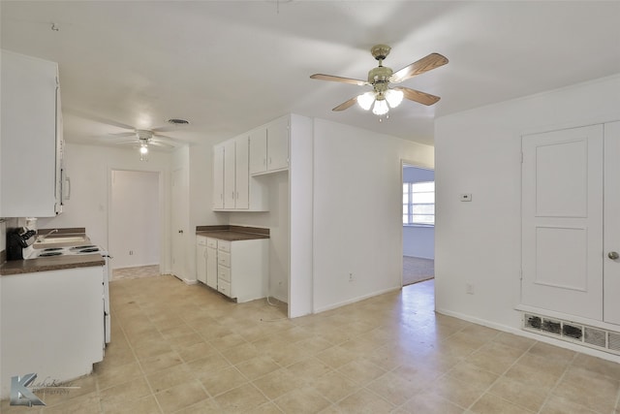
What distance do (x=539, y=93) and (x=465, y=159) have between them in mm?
915

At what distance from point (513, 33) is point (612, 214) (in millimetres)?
1882

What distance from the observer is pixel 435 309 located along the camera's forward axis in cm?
388

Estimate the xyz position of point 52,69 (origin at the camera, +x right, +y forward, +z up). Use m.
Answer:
(-1.93, 2.29, 1.03)

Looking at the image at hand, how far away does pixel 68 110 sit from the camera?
339 cm

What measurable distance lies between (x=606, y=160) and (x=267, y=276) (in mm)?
3993

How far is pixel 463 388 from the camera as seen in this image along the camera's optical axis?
7.30ft

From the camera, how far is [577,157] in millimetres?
2795

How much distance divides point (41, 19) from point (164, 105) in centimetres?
147

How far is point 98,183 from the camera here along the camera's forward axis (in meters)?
5.34

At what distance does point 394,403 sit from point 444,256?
2.15 metres

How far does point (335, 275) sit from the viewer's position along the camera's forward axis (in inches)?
159

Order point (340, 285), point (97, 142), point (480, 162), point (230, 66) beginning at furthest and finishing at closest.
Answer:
point (97, 142) > point (340, 285) > point (480, 162) > point (230, 66)

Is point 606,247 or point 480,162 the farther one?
point 480,162

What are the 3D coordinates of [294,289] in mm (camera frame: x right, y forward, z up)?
(-181, 3666, -991)

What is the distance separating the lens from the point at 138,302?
166 inches

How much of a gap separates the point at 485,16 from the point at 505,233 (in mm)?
2281

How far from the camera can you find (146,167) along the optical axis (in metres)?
5.76

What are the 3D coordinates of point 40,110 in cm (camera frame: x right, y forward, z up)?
(-195, 220, 70)

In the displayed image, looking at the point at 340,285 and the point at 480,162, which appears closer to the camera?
the point at 480,162

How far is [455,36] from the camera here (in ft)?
6.52

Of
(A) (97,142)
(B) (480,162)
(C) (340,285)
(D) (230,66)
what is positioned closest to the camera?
(D) (230,66)

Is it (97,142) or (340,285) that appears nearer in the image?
(340,285)
